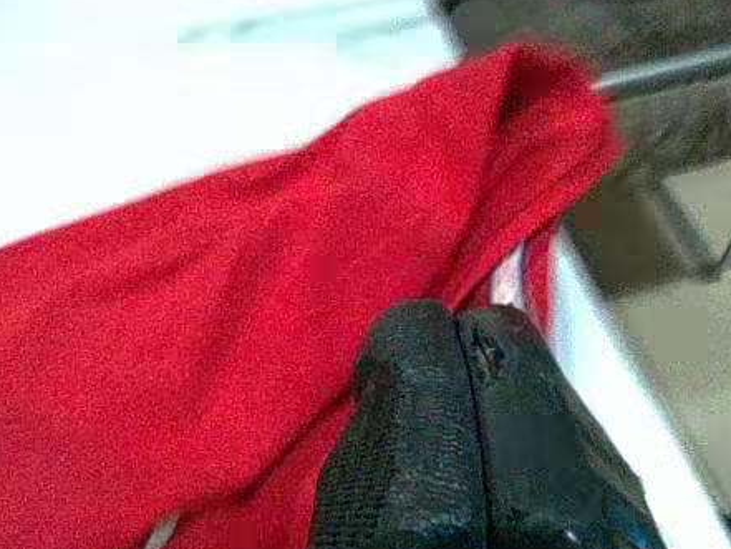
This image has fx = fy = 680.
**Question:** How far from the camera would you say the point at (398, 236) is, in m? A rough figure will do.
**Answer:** Roughly 0.18 meters.

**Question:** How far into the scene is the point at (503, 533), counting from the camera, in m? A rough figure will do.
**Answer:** Roughly 0.06 meters.

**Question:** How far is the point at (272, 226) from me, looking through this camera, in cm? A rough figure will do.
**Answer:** Roughly 19 centimeters.

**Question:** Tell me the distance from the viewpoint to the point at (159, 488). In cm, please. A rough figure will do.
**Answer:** Roughly 15 centimeters.

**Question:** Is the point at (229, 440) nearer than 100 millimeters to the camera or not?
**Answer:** Nope.

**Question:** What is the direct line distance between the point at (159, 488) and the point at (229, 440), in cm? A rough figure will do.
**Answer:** Roughly 2 centimeters.

